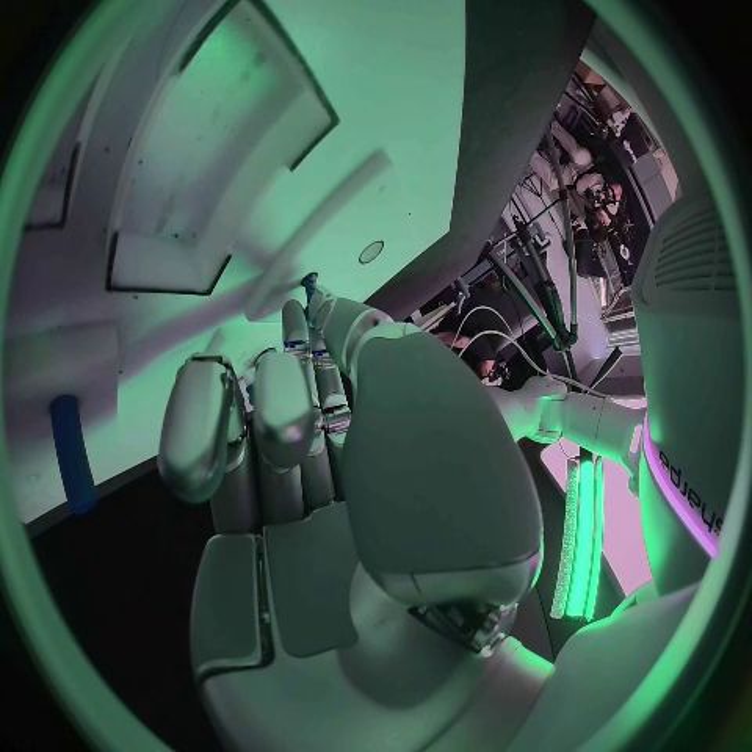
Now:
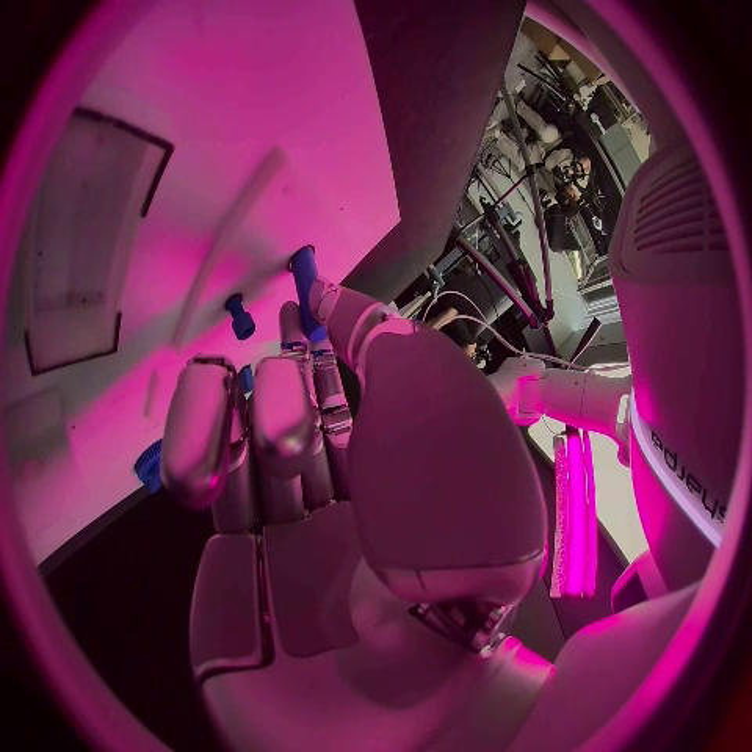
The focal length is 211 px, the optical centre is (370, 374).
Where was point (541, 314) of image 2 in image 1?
[565, 337]
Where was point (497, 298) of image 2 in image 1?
[523, 315]
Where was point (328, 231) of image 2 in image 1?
[395, 230]
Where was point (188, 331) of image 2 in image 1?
[262, 297]
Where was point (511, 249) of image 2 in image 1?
[540, 269]
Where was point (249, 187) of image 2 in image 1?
[353, 177]
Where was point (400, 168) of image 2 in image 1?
[459, 185]
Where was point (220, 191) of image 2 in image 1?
[330, 173]
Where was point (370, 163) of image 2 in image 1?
[440, 178]
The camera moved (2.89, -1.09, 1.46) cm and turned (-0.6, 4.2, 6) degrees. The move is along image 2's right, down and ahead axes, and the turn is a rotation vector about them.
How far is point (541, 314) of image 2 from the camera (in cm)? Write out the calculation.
In image 1: (565, 337)
Lens distortion: too large to triangulate
Depth ≈ 53.4 cm
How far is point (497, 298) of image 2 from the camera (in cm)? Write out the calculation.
In image 1: (523, 315)
Lens distortion: too large to triangulate
Depth ≈ 128.3 cm
